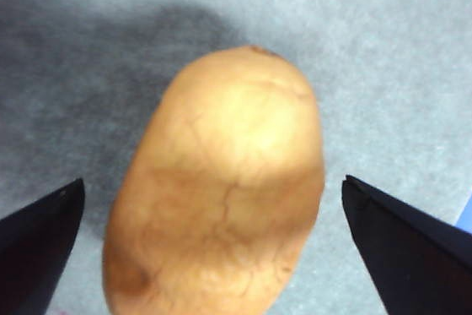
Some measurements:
- From the tips of the fingers, how far is it to the tan potato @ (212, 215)? A rough figure will do.
- 41 millimetres
